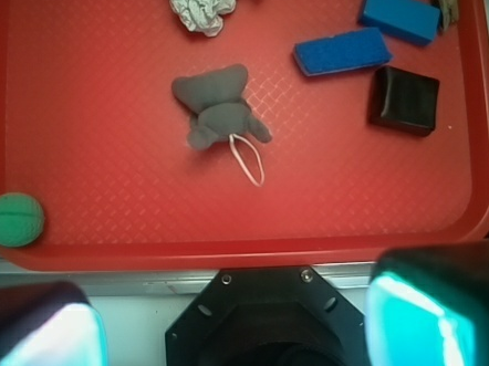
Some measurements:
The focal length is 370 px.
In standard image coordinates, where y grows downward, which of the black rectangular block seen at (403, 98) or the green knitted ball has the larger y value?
The green knitted ball.

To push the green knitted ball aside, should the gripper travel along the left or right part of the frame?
Left.

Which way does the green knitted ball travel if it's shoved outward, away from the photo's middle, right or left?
Left.

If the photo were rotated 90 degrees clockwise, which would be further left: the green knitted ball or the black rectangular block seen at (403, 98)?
The green knitted ball.

